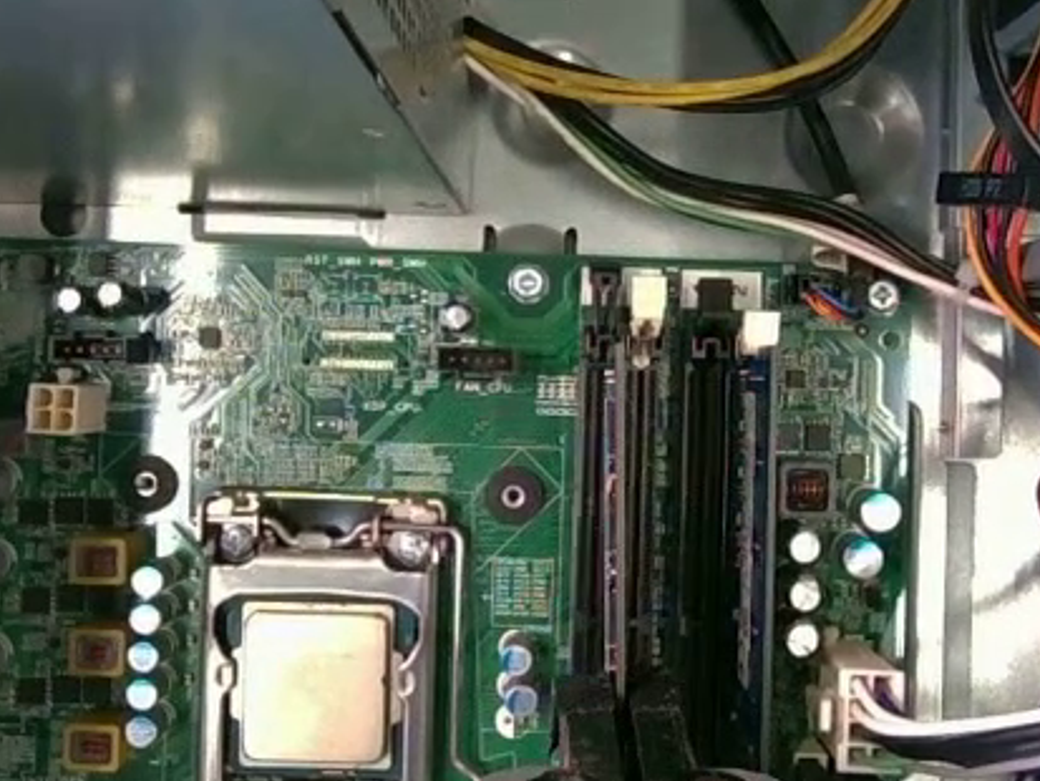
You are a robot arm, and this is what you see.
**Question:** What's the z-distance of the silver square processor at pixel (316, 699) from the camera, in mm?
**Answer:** Approximately 195 mm.

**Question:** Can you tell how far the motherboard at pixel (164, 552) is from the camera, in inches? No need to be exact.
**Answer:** Approximately 8 in.

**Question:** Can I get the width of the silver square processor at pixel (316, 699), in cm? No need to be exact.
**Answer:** Approximately 3 cm.

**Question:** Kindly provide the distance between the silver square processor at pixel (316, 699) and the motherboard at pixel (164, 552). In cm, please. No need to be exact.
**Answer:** Approximately 4 cm.

